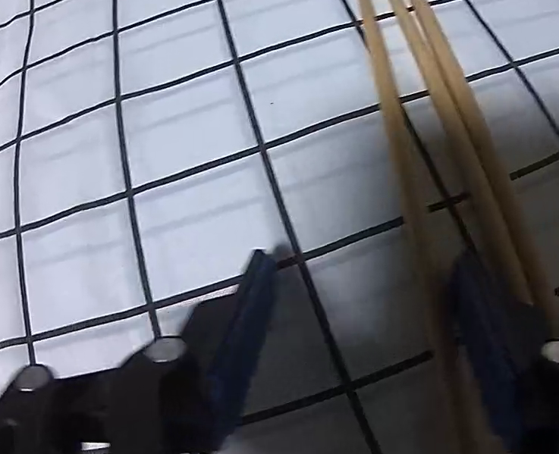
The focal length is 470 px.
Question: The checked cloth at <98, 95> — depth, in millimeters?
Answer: The range from the camera to the checked cloth at <98, 95> is 167 millimeters.

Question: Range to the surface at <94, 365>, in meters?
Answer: Looking through the camera, the surface at <94, 365> is about 0.132 meters away.

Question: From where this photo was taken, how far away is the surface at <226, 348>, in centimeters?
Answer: In camera coordinates, the surface at <226, 348> has a depth of 8.6 centimeters.

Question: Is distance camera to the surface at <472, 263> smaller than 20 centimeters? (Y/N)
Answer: Y

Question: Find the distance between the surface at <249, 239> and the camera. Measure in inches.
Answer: Relative to the camera, the surface at <249, 239> sits at a depth of 5.5 inches.

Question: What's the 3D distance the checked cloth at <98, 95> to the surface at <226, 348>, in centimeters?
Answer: Between the checked cloth at <98, 95> and the surface at <226, 348>, the distance is 12.3 centimeters.

